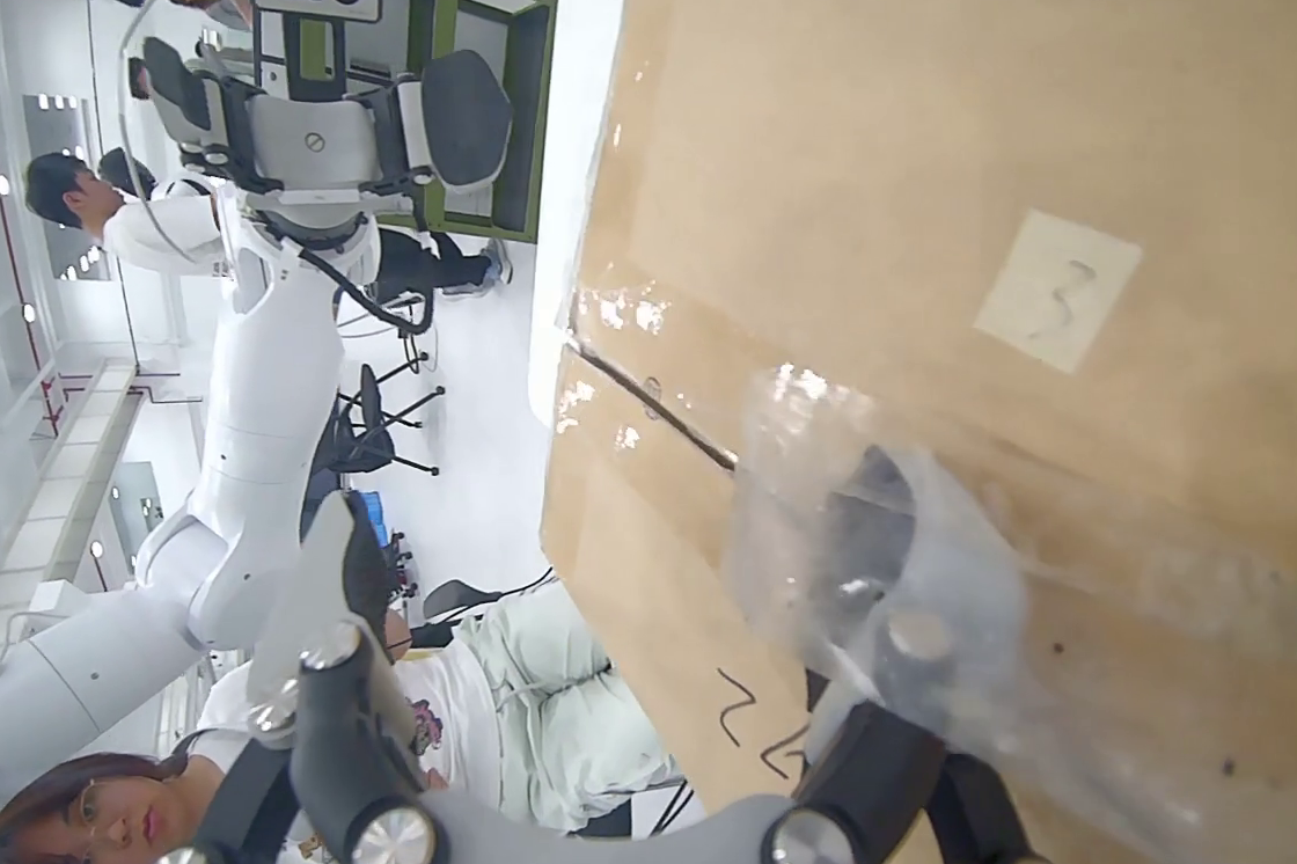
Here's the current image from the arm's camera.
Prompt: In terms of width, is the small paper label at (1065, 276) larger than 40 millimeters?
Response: No

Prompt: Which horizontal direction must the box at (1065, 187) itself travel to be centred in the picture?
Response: Left

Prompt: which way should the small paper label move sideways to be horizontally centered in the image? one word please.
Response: Left

